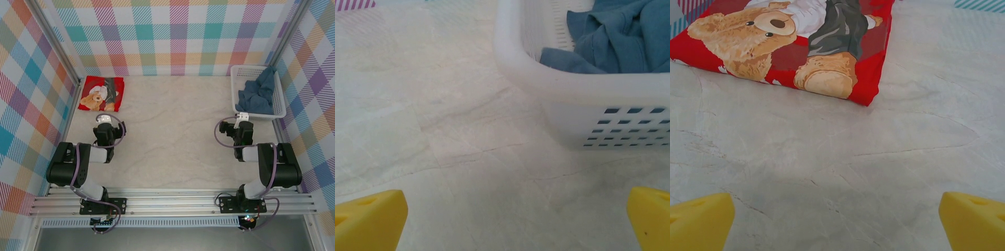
Measure how far the blue-grey t-shirt at pixel column 633, row 31 is from the gripper's fingertips.
7.7 inches
Starting from the current fingertip position, how should the arm move in the gripper frame to reach the basket at pixel column 520, row 65?
Right 0.1 inches, up 2.0 inches, forward 1.0 inches
